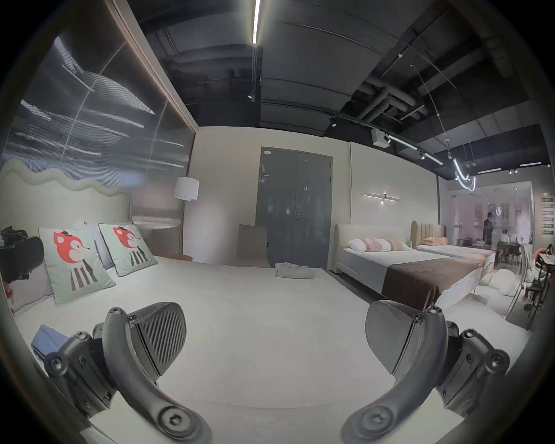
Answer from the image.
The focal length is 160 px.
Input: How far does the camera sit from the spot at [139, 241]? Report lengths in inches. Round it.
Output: About 39 in.
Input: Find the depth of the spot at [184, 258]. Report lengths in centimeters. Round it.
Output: Close to 180 cm.
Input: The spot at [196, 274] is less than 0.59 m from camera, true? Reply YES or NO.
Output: NO.
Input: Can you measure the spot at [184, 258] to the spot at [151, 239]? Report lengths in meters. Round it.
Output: Best guess: 0.57 m.
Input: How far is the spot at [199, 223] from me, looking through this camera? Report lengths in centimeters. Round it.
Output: About 280 cm from the camera.
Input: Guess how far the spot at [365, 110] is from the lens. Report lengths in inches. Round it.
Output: 104 in.
